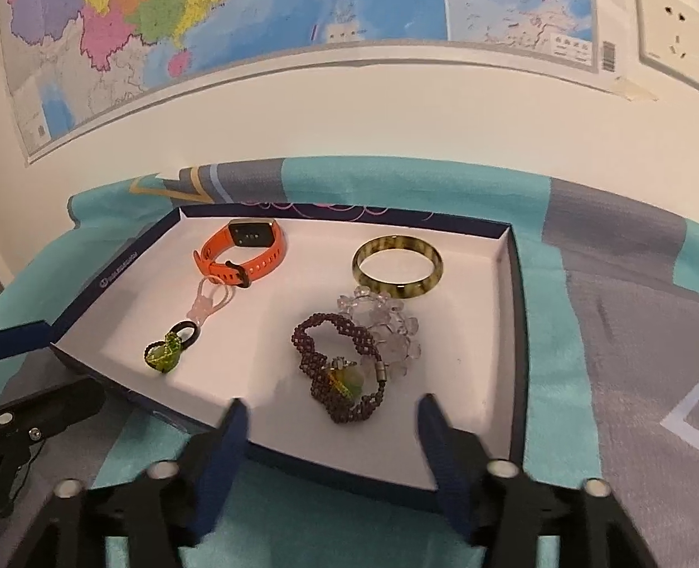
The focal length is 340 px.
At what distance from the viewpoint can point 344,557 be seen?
10.2 centimetres

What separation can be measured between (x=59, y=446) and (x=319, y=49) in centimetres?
37.2

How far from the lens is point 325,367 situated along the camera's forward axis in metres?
0.172

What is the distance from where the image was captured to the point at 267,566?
0.099 meters

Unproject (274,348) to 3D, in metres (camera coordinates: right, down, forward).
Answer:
(-0.043, 0.037, 0.190)

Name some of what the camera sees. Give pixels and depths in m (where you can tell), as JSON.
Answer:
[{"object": "purple bracelet", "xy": [329, 358]}, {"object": "bangle", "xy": [397, 267]}, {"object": "watch", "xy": [245, 255]}, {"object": "clear beads", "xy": [384, 324]}, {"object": "charm", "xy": [164, 353], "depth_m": 0.180}]

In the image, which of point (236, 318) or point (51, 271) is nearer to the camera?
point (236, 318)

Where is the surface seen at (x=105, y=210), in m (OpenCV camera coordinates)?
(-0.371, -0.124, 0.421)

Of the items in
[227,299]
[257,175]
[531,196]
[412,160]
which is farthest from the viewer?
[257,175]

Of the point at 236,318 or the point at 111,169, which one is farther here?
the point at 111,169

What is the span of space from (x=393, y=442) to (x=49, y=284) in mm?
413

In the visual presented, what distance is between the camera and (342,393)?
0.492 feet

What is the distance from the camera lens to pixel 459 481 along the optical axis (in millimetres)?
68

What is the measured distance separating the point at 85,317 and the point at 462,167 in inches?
13.50

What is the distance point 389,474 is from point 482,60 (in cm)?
30.6

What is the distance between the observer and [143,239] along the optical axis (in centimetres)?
26.8

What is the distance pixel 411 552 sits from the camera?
0.332 feet

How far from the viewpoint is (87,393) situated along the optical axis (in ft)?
0.340
